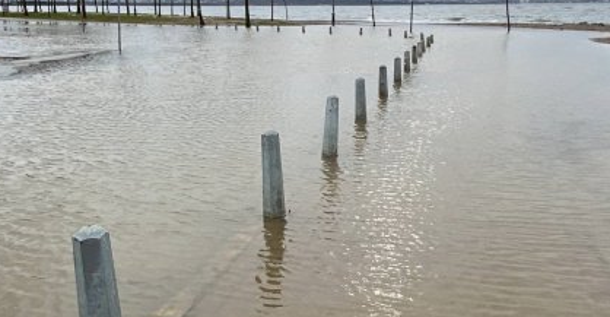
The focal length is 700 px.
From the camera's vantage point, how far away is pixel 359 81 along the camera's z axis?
12.3 metres

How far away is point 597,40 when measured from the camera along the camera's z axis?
40.8m

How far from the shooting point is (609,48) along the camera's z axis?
110ft

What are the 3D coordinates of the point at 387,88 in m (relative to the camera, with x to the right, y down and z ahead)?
(1.93, -1.64, 16.26)

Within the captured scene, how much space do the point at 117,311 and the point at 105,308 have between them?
0.40 ft

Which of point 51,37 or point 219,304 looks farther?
point 51,37

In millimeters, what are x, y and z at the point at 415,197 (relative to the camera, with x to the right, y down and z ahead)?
(1238, 442, 7837)

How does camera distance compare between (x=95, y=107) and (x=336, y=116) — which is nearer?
(x=336, y=116)

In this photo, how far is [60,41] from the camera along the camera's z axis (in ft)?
117

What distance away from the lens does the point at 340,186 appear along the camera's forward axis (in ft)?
27.3

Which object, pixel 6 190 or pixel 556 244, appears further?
pixel 6 190

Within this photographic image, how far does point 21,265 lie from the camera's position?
583 centimetres

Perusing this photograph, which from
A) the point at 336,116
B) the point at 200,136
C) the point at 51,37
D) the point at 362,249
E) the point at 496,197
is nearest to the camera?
the point at 362,249

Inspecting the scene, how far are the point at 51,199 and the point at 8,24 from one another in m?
54.8

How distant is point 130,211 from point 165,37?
34.8 meters

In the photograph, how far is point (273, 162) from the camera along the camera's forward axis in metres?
6.82

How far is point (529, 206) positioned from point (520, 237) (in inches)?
44.4

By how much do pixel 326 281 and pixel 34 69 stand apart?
18.4m

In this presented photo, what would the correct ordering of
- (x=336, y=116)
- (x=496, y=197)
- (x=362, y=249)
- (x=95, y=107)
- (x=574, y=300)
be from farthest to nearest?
1. (x=95, y=107)
2. (x=336, y=116)
3. (x=496, y=197)
4. (x=362, y=249)
5. (x=574, y=300)

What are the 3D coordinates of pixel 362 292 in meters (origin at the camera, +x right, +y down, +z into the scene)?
(0.43, 1.00, 5.24)

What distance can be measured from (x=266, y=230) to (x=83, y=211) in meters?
1.98

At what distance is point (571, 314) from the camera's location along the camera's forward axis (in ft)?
15.8

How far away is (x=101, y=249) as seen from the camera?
373 cm
